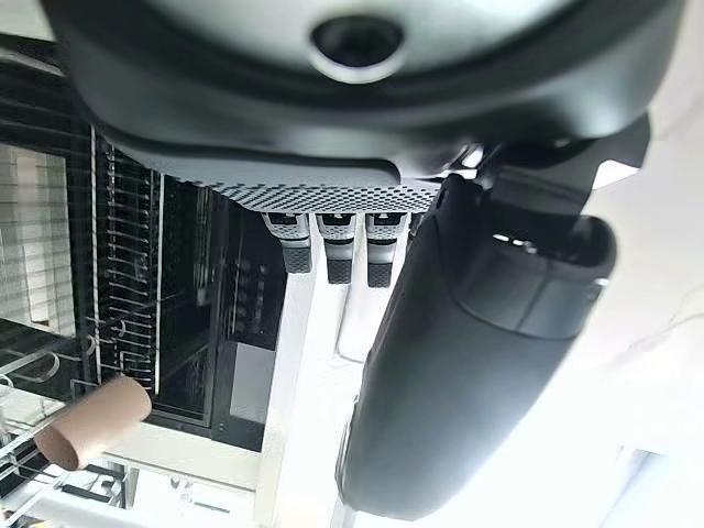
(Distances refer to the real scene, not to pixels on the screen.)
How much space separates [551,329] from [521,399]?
19 millimetres

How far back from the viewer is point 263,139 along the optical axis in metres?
0.057

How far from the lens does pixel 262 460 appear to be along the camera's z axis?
583 millimetres

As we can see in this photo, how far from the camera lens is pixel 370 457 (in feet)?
0.295

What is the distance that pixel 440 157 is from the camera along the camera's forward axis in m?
0.061

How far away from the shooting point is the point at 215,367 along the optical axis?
0.573 m

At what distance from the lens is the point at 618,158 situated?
5.6cm

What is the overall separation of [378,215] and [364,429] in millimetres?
92

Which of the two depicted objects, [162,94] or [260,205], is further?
[260,205]

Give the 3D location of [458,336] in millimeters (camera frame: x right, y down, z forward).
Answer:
(18, 12, 67)

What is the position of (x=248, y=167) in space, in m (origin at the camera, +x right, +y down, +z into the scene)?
(-0.023, -0.021, 0.065)

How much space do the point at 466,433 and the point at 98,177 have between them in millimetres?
610

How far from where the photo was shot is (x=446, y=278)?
6.5 cm

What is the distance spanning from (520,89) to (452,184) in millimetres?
21

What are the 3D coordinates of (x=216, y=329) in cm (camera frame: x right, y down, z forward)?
(-24.9, 8.6, 55.1)

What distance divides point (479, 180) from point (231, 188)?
6.0 centimetres

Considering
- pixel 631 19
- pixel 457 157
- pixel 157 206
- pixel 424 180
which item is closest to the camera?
pixel 631 19

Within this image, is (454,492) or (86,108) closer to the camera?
(86,108)

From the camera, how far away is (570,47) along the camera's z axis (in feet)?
0.141

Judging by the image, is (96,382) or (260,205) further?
(96,382)

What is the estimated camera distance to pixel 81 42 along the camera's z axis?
0.045 meters

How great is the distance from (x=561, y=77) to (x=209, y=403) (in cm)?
67.9

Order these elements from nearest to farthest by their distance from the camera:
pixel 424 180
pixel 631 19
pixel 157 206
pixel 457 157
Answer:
1. pixel 631 19
2. pixel 457 157
3. pixel 424 180
4. pixel 157 206
